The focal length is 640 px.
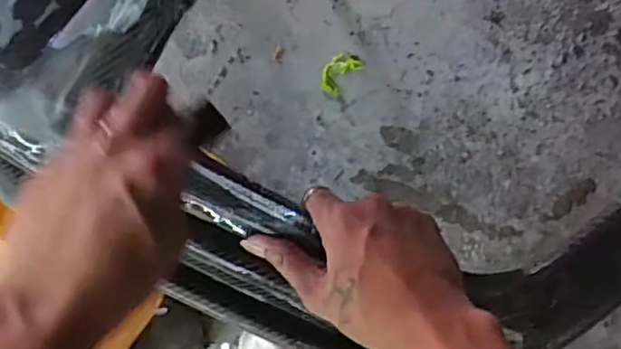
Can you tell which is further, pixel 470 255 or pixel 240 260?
pixel 470 255

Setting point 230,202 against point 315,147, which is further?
point 315,147

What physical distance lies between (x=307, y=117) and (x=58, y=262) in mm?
973

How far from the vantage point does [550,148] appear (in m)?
1.174

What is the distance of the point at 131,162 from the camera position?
30.6cm

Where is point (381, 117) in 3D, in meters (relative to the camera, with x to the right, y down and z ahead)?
(0.136, -0.110, 1.231)

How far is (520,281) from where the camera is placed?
0.409 metres

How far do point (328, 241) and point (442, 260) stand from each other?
6.8 cm

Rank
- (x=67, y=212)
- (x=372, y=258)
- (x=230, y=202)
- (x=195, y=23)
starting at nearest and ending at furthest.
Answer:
(x=67, y=212)
(x=372, y=258)
(x=230, y=202)
(x=195, y=23)

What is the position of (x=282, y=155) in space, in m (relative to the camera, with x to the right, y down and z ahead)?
(-0.053, -0.037, 1.240)

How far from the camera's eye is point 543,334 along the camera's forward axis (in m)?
0.440

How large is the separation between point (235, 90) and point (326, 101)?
181 millimetres

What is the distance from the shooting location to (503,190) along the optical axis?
3.858 ft

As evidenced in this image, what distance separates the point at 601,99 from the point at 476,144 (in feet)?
0.778

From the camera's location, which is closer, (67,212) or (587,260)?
(67,212)

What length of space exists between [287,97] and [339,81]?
105 millimetres

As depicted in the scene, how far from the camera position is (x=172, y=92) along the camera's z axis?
1317mm

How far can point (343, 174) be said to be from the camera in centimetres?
122.1

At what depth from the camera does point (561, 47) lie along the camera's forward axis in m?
1.197

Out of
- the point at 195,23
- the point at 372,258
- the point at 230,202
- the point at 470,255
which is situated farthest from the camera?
the point at 195,23

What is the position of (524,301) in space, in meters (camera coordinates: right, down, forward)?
(0.140, 0.083, 0.420)

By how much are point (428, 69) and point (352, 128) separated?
0.182m

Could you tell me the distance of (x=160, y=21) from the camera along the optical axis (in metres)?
0.392
